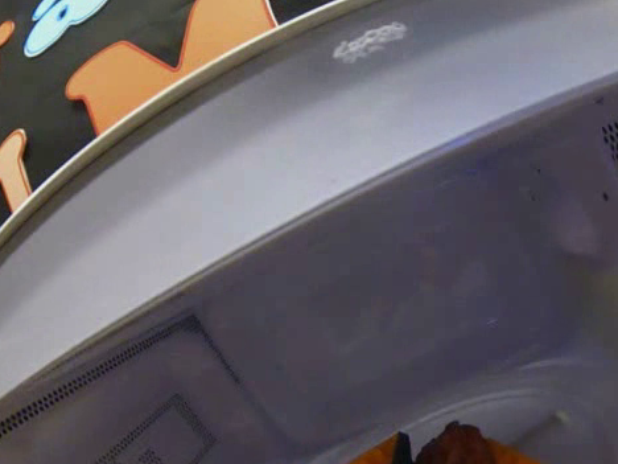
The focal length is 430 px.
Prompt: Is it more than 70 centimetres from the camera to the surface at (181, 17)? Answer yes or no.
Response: No

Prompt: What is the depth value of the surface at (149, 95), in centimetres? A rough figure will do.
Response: About 52 centimetres

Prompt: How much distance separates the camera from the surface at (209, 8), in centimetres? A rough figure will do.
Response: About 51 centimetres

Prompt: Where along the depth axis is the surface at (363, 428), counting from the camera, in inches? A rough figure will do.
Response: About 10 inches

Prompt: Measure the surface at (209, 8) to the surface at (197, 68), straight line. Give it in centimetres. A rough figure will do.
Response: About 11 centimetres

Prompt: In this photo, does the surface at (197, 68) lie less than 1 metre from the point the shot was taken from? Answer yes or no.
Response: Yes

